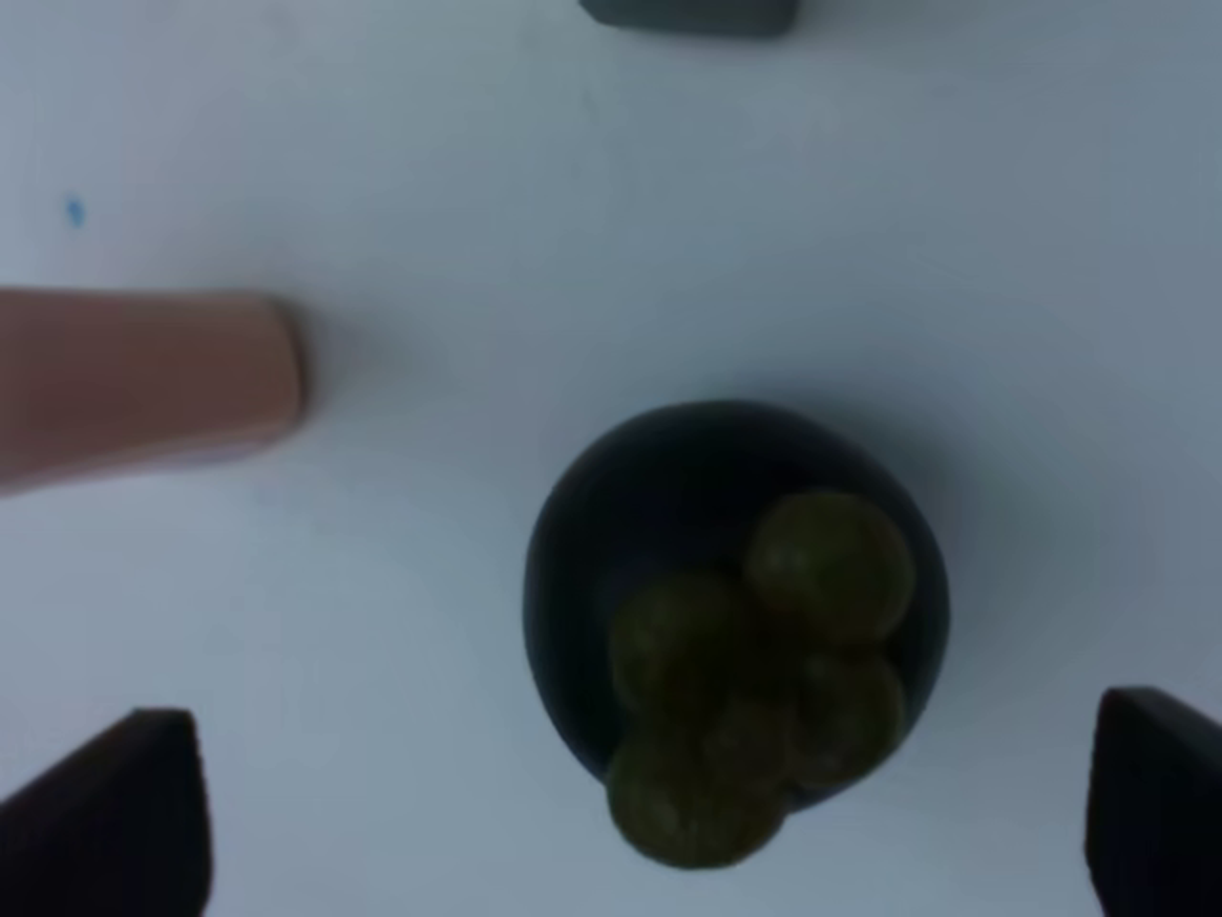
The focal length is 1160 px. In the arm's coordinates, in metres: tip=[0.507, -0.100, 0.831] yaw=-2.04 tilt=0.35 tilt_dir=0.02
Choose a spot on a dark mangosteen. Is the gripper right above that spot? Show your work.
Dark mangosteen: at (736, 612)
Spot straight below the gripper: (662, 689)
Error right in the image ≈ 0.009 m
Error up in the image ≈ 0.009 m
Image right, in the arm's axes = (cos(yaw), sin(yaw)) = (cos(-2.04), sin(-2.04)) = (-0.452, -0.892)
Image up, in the arm's axes = (-sin(yaw), cos(yaw)) = (0.892, -0.452)
Move = error right × image right + error up × image up = 0.009 × (-0.452, -0.892) + 0.009 × (0.892, -0.452) = (0.004, -0.012) m
Target = tip + move = (0.507, -0.100) + (0.004, -0.012) = (0.511, -0.112) m
Length of the move = √(0.004² + (-0.012)²) = 0.013 m
Lined up (within 0.02 m)? 0.013 < 0.02, so yes
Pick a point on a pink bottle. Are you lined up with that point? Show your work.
Pink bottle: at (144, 383)
Spot straight below the gripper: (662, 689)
Error right in the image ≈ -0.077 m
Error up in the image ≈ 0.036 m
Image right, in the arm's axes = (cos(yaw), sin(yaw)) = (cos(-2.04), sin(-2.04)) = (-0.452, -0.892)
Image up, in the arm's axes = (-sin(yaw), cos(yaw)) = (0.892, -0.452)
Move = error right × image right + error up × image up = -0.077 × (-0.452, -0.892) + 0.036 × (0.892, -0.452) = (0.067, 0.052) m
Target = tip + move = (0.507, -0.100) + (0.067, 0.052) = (0.574, -0.048) m
Length of the move = √(0.067² + 0.052²) = 0.085 m
Lined up (within 0.02 m)? 0.085 ≥ 0.02, so no
